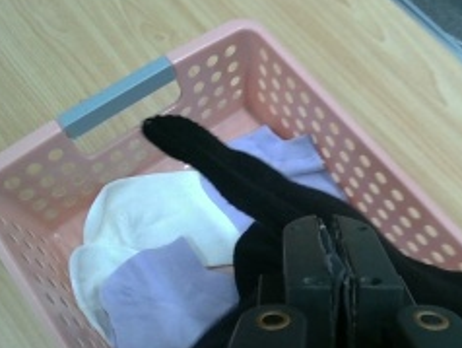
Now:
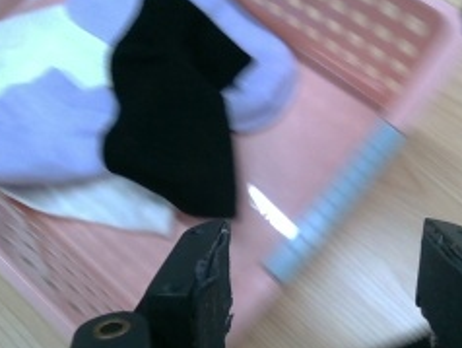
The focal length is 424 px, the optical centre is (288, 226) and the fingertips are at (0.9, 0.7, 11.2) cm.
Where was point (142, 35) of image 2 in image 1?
[265, 233]
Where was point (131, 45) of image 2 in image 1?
[254, 241]
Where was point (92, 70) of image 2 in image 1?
[214, 246]
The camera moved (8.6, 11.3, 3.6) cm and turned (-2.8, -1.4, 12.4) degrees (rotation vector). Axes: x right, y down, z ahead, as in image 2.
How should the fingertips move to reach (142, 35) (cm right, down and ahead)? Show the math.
In image 1: (265, 233)
Lens distortion: small
Corrected for the turn = (265, 233) rotated by (2.8, 1.4, -12.4) degrees = (275, 216)
Disparity in y = 216 - 35 = 181 px
Pixels from centre = 216 - 226 = -10 px
Depth = (focal length * move down - pixels from centre * move ahead) / disparity = (424 * 11.3 - (-10) * 3.6) / 181 = (4791.2 - (-36)) / 181 = 4827.2 / 181 = 26.7 cm
Right of the camera = (x - centre x) * depth / focal length = (142 - 288) * 26.7 / 424 = -9.2 cm
Down from the camera = (y - centre y) * depth / focal length = (35 - 226) * 26.7 / 424 = -12.0 cm
Offset = (right, down, depth) - fingertips = (-9.2, -12.0, 26.7) - (0.9, 0.7, 11.2) = (-10.1, -12.7, 15.5) cm
Between the fingers? no
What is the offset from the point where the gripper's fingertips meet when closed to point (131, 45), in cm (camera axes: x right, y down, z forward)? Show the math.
In image 1: (254, 241)
Lens distortion: small
Corrected for the turn = (254, 241) rotated by (2.8, 1.4, -12.4) degrees = (266, 226)
Disparity in y = 226 - 45 = 181 px
Pixels from centre = 226 - 226 = 0 px
Depth = (focal length * move down - pixels from centre * move ahead) / disparity = (424 * 11.3 - 0 * 3.6) / 181 = (4791.2 - 0) / 181 = 4791.2 / 181 = 26.5 cm
Right of the camera = (x - centre x) * depth / focal length = (131 - 288) * 26.5 / 424 = -9.8 cm
Down from the camera = (y - centre y) * depth / focal length = (45 - 226) * 26.5 / 424 = -11.3 cm
Offset = (right, down, depth) - fingertips = (-9.8, -11.3, 26.5) - (0.9, 0.7, 11.2) = (-10.7, -12.0, 15.3) cm
Between the fingers? no
